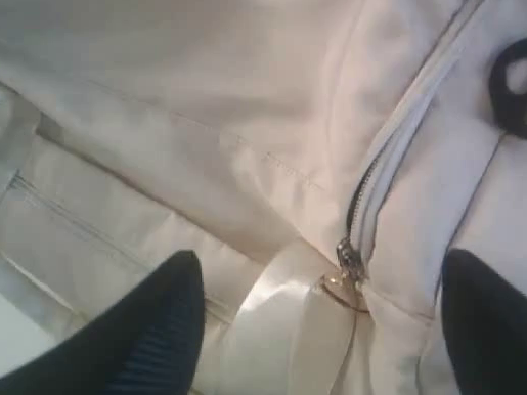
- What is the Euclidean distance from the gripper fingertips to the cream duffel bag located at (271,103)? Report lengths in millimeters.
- Around 193 millimeters to the cream duffel bag located at (271,103).
